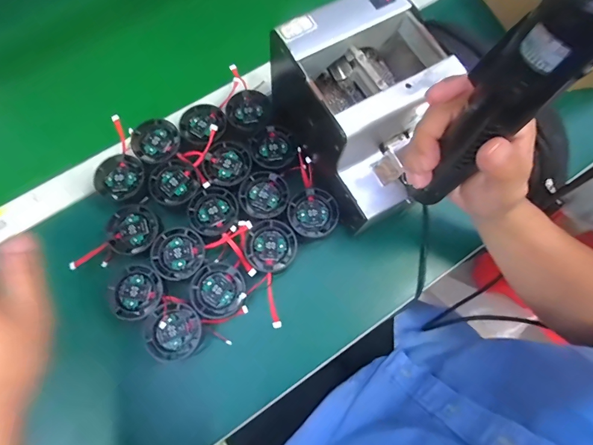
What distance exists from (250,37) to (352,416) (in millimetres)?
1963

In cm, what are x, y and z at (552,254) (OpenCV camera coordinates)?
(23.0, 2.8, 33.4)

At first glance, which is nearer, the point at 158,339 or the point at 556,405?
the point at 556,405

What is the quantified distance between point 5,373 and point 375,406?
34.9cm

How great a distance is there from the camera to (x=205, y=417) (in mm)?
388

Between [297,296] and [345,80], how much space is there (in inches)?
9.83

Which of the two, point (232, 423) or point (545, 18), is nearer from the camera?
point (545, 18)

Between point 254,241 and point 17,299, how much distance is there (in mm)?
198

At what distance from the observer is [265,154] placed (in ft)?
1.293

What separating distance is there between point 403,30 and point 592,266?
28.2 cm

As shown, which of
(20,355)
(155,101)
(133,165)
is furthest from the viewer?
(155,101)

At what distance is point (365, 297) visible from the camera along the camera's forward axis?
44.8cm

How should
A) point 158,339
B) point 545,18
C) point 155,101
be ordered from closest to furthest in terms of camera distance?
point 545,18, point 158,339, point 155,101

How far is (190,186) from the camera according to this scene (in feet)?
1.257

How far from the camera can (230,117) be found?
40.5cm

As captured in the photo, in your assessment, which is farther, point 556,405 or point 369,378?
point 369,378

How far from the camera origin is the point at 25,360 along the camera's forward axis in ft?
0.821

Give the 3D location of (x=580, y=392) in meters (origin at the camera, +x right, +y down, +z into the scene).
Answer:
(0.197, 0.118, 0.263)

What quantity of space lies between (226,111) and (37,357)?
0.950 feet

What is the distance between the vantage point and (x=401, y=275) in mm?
442

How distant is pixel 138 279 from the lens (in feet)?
1.160

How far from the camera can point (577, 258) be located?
340 mm

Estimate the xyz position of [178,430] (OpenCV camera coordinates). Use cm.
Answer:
(-12.2, 21.4, 37.7)
